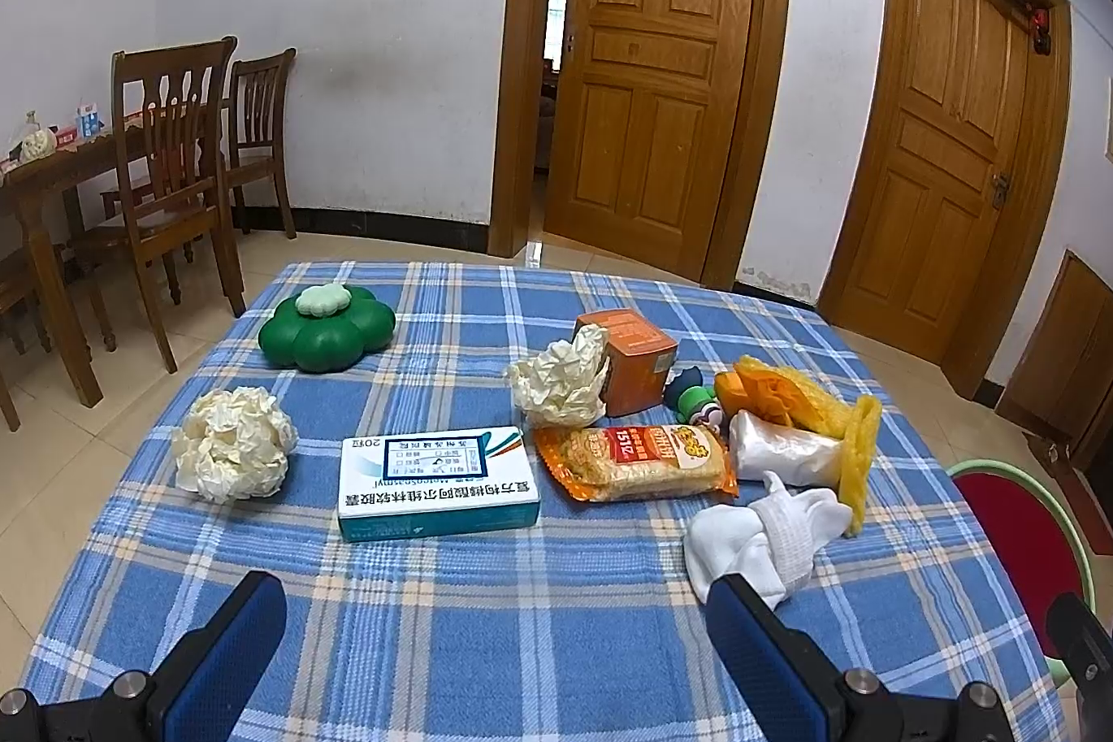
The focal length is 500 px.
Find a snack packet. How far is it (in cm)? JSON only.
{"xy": [636, 462], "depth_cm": 23.8}
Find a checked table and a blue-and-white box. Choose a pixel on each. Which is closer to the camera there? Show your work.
Checked table: at (490, 675), depth ≈ 17.3 cm
Blue-and-white box: at (437, 480), depth ≈ 22.3 cm
Depths: 17.3 < 22.3
Closer: checked table
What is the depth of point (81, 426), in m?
1.058
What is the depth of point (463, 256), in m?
1.956
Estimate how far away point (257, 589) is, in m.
0.092
